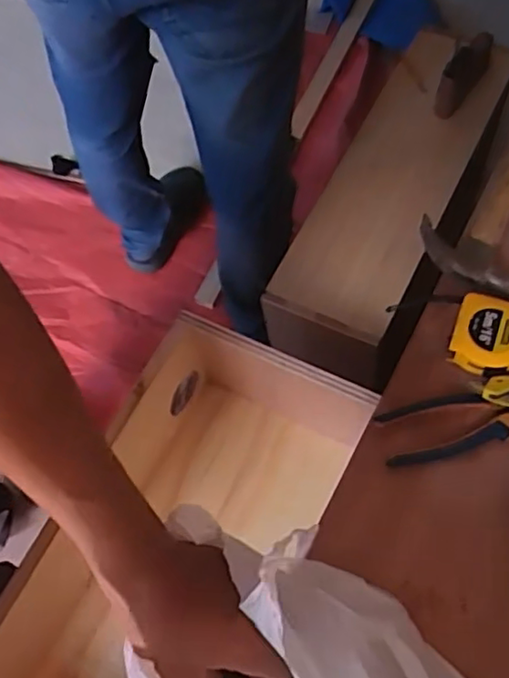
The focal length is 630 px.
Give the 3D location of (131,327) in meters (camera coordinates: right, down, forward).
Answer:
(-0.250, -0.022, 1.316)

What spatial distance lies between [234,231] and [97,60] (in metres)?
0.312

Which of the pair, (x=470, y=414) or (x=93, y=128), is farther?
(x=93, y=128)

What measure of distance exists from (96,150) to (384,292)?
54.5 cm

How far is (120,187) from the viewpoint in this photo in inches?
45.64

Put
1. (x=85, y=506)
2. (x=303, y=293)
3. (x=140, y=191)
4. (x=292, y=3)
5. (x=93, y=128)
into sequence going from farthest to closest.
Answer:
(x=140, y=191), (x=93, y=128), (x=303, y=293), (x=292, y=3), (x=85, y=506)

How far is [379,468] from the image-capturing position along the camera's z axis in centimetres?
54.6

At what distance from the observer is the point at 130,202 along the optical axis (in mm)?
1202

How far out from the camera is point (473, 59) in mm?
992

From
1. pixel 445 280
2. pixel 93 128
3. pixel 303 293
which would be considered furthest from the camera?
pixel 93 128

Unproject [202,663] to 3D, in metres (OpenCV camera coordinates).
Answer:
(-0.031, 0.196, 0.375)

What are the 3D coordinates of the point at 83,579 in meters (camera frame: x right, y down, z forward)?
(-0.225, 0.318, 0.835)

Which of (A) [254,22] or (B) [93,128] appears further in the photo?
(B) [93,128]

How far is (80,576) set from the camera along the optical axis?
0.835 meters

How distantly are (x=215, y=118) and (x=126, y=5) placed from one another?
17.4 cm

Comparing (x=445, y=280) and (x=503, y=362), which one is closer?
(x=503, y=362)

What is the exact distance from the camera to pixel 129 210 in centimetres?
122.4

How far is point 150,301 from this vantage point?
1.335 metres

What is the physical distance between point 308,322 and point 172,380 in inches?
8.66

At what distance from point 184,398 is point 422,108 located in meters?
0.613

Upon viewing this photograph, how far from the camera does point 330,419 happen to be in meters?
0.793

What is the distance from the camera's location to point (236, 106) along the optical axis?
82.1cm

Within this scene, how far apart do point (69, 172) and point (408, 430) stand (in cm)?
116.0
